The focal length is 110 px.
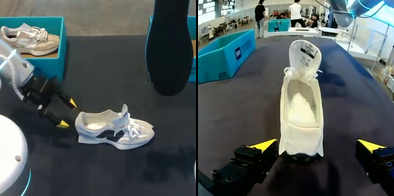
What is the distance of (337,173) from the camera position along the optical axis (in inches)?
6.82

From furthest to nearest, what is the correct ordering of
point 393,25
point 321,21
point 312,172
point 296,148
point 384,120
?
point 321,21 > point 393,25 > point 384,120 > point 312,172 > point 296,148

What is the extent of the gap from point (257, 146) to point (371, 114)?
1.068 ft

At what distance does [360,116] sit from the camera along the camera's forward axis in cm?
27.3

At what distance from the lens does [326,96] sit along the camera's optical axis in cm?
33.5

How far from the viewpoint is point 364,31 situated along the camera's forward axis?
2.545 m

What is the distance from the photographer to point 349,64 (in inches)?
19.99

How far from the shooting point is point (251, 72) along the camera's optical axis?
0.437 metres

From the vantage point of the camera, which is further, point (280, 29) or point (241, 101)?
point (280, 29)

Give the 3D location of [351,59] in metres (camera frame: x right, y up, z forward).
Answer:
(0.323, 0.239, 0.567)

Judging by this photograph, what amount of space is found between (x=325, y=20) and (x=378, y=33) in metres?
1.765

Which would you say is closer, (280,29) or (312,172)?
(312,172)

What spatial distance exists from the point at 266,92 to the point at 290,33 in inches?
49.74

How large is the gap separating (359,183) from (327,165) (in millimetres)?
85

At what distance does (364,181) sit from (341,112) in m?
0.197

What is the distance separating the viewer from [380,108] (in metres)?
0.289

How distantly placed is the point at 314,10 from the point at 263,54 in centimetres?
500.1

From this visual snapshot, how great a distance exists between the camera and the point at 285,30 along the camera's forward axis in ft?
4.337

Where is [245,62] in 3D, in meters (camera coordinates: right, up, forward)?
(-0.270, 0.180, 0.512)

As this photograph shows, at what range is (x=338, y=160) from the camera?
0.192 metres

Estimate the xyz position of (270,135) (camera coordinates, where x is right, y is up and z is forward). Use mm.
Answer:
(-62, -85, 244)

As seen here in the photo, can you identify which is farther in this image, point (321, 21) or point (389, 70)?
point (321, 21)

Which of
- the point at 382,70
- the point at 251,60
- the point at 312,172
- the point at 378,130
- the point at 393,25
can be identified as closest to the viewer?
the point at 312,172
